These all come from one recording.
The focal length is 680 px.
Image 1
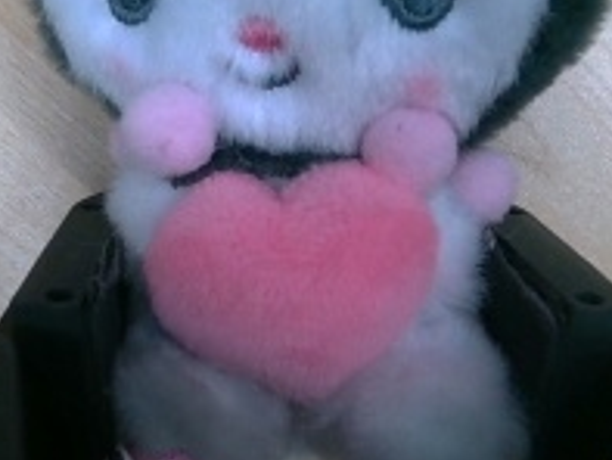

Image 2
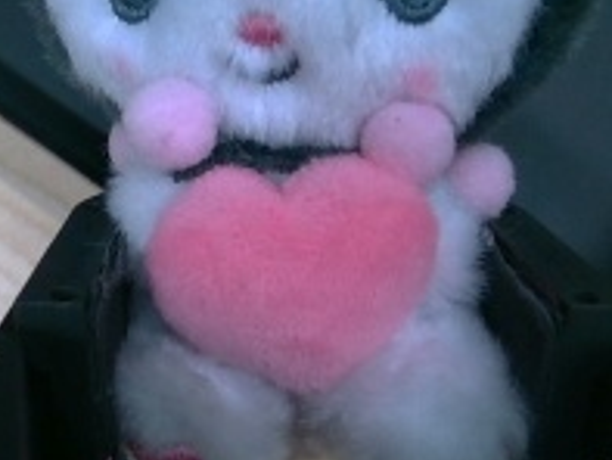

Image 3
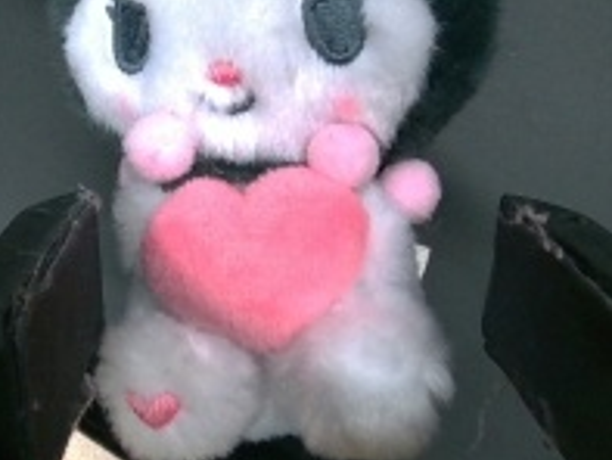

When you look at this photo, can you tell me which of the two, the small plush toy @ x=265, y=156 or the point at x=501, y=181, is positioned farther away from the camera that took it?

the point at x=501, y=181

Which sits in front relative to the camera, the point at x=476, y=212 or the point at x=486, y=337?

the point at x=486, y=337

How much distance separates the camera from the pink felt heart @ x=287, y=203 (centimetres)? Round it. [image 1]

6 cm

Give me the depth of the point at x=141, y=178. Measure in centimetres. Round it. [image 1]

7 cm

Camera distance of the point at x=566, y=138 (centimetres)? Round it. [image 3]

15 cm

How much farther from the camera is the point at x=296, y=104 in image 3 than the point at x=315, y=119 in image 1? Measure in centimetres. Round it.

3 cm

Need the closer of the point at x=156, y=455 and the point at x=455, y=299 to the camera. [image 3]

the point at x=156, y=455

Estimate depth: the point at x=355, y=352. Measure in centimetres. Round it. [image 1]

6 cm

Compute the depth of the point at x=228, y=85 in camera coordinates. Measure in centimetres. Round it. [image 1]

6 cm

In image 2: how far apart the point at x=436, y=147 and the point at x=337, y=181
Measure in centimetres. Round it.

1 cm

